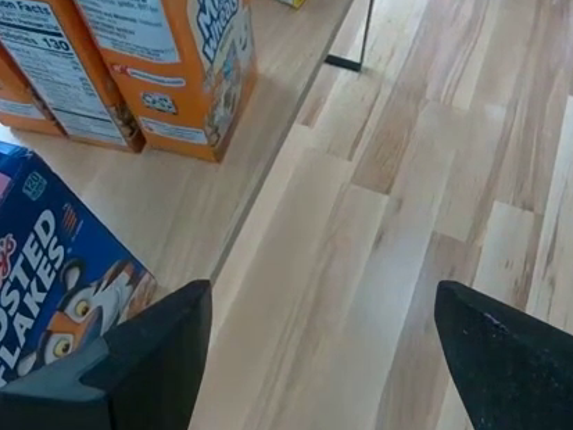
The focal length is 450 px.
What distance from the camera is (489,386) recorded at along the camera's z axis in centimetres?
8.2

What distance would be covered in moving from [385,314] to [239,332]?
0.12m

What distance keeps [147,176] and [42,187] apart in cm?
12.8

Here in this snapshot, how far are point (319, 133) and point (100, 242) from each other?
309 mm

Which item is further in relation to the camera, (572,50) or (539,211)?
(572,50)

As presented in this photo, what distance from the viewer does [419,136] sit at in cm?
43.5

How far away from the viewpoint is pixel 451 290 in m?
0.10

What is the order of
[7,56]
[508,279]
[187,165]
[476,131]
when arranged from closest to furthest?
[7,56] → [187,165] → [508,279] → [476,131]

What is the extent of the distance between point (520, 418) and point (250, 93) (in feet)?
0.77

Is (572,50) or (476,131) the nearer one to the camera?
(476,131)

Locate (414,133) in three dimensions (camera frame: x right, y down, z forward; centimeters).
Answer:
(12.4, -7.9, 43.6)

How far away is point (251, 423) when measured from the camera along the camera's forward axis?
33.2cm

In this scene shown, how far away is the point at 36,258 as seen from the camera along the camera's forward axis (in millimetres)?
130

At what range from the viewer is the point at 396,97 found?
45.5 cm

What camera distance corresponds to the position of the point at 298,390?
341mm

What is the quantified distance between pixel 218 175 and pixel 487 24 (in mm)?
401

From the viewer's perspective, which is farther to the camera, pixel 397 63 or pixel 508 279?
pixel 397 63

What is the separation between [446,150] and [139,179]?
29.5cm

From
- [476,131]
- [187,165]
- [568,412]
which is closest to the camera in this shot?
[568,412]

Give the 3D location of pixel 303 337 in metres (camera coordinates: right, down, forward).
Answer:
(0.013, 0.098, 0.358)

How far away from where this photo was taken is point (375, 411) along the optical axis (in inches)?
13.10

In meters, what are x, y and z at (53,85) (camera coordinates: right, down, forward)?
(-0.111, -0.062, 0.214)

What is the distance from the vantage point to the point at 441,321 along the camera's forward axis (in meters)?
0.10
